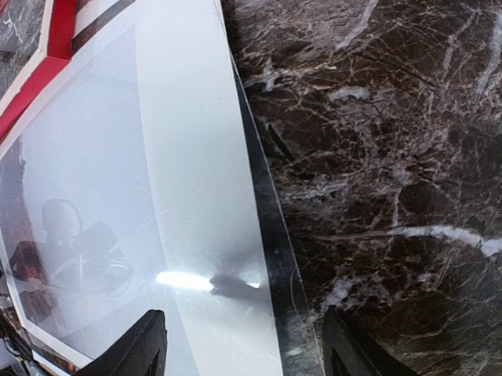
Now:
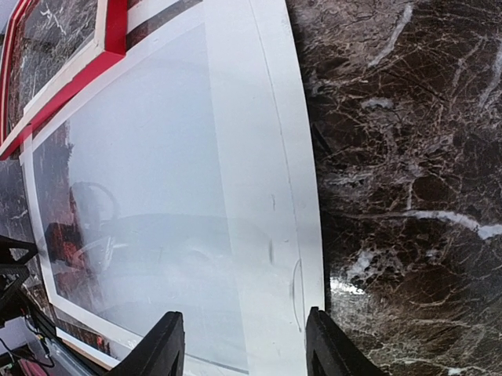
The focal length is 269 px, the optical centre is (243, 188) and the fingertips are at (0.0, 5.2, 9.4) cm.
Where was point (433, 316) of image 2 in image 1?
[427, 348]
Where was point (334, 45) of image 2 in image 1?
[293, 26]
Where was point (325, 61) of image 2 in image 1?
[282, 47]
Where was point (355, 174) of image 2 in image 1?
[325, 185]
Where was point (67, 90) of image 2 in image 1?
[18, 102]
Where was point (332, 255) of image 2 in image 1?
[300, 285]
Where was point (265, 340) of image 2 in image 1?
out of view
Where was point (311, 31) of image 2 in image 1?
[265, 13]
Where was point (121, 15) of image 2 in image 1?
[68, 17]
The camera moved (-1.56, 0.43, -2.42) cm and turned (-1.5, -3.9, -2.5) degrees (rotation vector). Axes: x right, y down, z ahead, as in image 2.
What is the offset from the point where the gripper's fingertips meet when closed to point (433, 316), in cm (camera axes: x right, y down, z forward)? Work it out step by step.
In image 1: (427, 348)
Lens distortion: too large to triangulate
Depth by eye: about 10.2 cm
Right of the camera: about 9.6 cm
Down from the camera: about 6.5 cm
From the fingertips = (right, down, depth) - fingertips = (9.6, 6.5, 10.2) - (0.0, 5.2, 9.4) = (9.6, 1.3, 0.8) cm
Is that point where the fingertips would close? no
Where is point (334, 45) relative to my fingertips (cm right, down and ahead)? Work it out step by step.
In image 1: (293, 26)
Lens distortion: too large to triangulate
Depth by eye: about 11.3 cm
Right of the camera: about 4.4 cm
Down from the camera: about -7.0 cm
From the fingertips = (right, down, depth) - fingertips = (4.4, -7.0, 11.3) - (0.0, 5.2, 9.4) = (4.4, -12.2, 1.9) cm
Is that point where the fingertips would close? no
